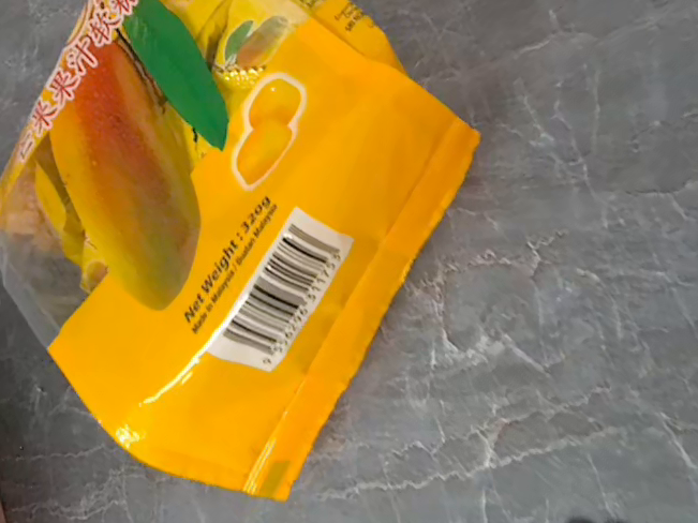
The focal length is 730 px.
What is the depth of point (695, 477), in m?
0.198
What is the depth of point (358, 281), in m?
0.218
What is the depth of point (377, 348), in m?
0.248
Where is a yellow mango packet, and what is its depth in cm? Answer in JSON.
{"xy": [236, 168], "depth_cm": 22.4}
